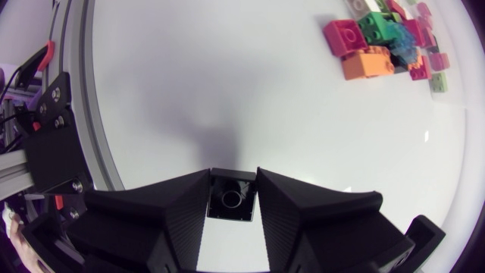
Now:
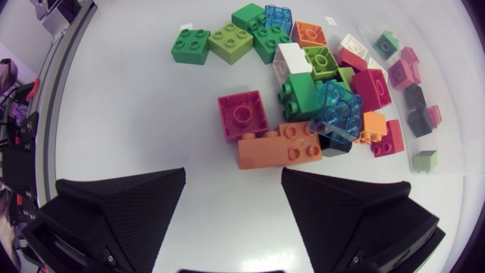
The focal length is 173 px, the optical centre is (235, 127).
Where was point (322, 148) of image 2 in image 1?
[395, 66]
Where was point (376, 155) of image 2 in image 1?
[413, 78]
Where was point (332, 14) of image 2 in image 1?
out of view
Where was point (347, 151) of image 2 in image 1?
[407, 70]
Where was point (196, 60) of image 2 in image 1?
out of view
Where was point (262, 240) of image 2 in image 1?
[364, 139]
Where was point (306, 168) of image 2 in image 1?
[381, 81]
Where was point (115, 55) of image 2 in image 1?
out of view
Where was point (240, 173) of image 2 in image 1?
[347, 83]
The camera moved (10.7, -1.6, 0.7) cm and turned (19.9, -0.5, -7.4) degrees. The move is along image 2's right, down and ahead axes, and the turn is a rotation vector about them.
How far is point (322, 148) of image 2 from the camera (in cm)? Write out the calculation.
Same point in image 1: (395, 66)
Lens distortion: too large to triangulate
Depth by eye ≈ 12.0 cm
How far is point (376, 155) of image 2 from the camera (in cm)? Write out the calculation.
Same point in image 1: (413, 78)
Lens distortion: too large to triangulate
Depth by eye ≈ 13.0 cm
